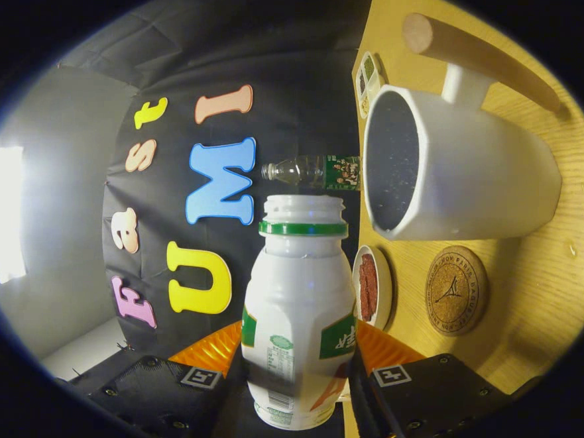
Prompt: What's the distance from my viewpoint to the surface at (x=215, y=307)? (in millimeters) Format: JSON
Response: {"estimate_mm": 787}

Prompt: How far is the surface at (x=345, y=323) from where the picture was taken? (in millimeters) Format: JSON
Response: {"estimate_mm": 84}

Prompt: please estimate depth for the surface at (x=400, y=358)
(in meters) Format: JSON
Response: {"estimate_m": 0.073}

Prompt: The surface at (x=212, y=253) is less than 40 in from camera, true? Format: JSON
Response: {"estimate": true}

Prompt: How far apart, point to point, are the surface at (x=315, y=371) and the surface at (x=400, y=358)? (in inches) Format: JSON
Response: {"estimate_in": 1.6}

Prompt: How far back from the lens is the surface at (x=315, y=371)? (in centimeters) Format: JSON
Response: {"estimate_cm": 7.7}

